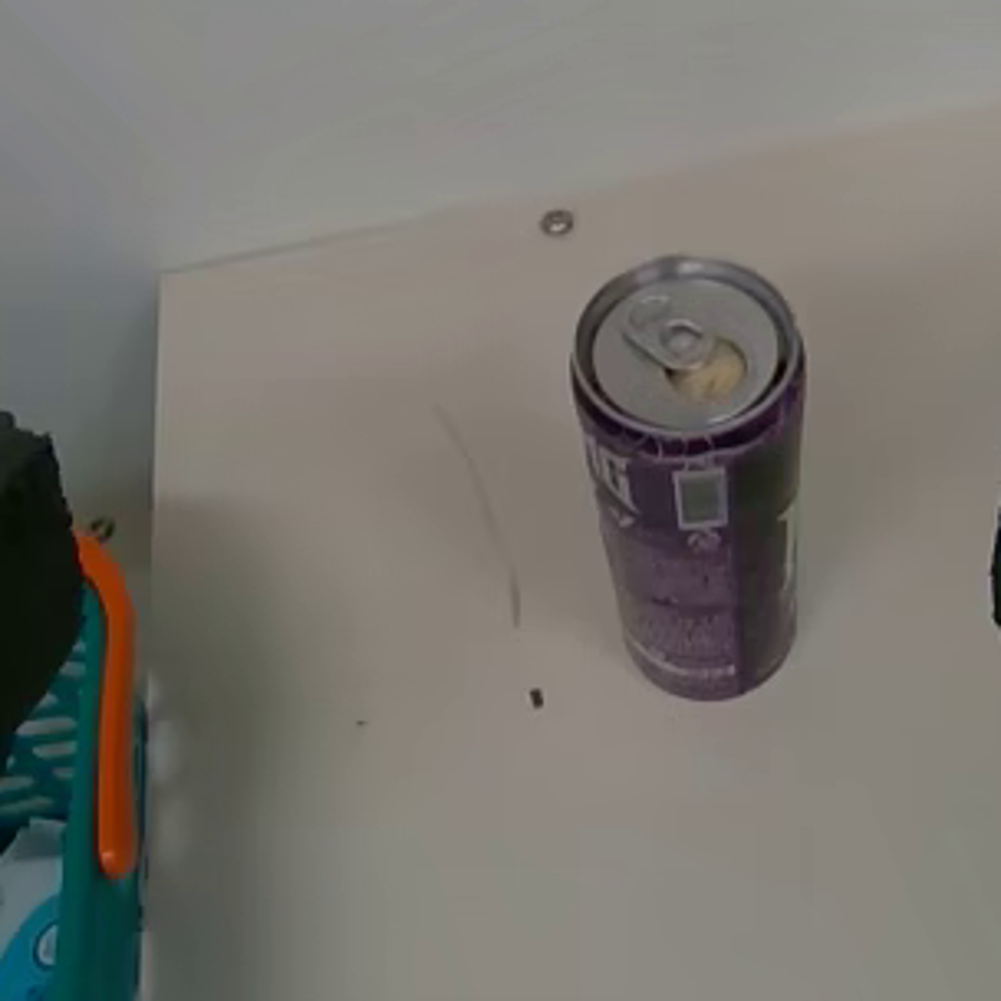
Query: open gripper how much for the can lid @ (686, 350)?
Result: Roughly 4.6 centimetres
